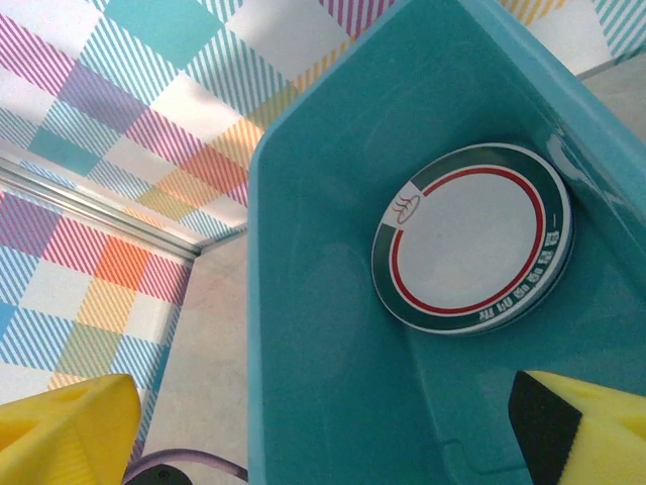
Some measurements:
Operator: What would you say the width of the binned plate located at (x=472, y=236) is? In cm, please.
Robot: 18.0 cm or so.
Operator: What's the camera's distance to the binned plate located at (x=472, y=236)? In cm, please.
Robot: Approximately 35.4 cm.
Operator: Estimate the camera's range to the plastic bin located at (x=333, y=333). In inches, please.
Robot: The plastic bin located at (x=333, y=333) sits about 12.4 in away.
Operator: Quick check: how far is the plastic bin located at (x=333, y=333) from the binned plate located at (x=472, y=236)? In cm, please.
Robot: Roughly 15.3 cm in a straight line.
